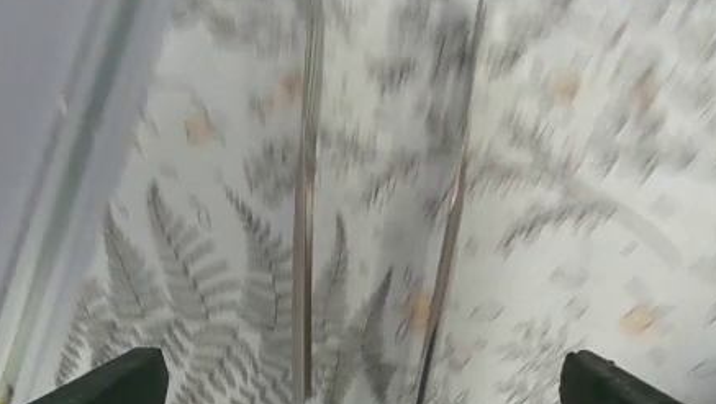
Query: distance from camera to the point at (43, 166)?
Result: roughly 10.8 in
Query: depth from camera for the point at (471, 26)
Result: roughly 10.6 in
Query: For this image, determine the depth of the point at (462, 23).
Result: roughly 10.6 in
